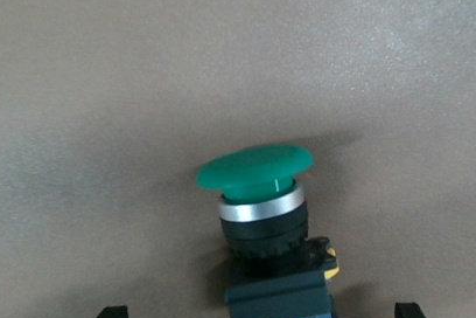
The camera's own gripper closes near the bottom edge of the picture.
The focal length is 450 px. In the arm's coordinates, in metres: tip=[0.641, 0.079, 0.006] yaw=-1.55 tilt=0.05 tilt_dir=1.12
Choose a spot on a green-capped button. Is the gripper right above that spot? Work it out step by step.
Green-capped button: at (266, 250)
Where the gripper would land: (262, 312)
Offset right in the picture ≈ 0.003 m
Offset up in the picture ≈ 0.027 m
Picture right, in the arm's axes = (cos(yaw), sin(yaw)) = (cos(-1.55), sin(-1.55)) = (0.021, -1.000)
Picture up, in the arm's axes = (-sin(yaw), cos(yaw)) = (1.000, 0.021)
Move = offset right × picture right + offset up × picture up = 0.003 × (0.021, -1.000) + 0.027 × (1.000, 0.021) = (0.027, -0.002) m
Goal = tip + move = (0.641, 0.079) + (0.027, -0.002) = (0.668, 0.077) m
Distance to move = √(0.027² + (-0.002)²) = 0.027 m
Lined up (within 0.02 m)? 0.027 ≥ 0.02, so no
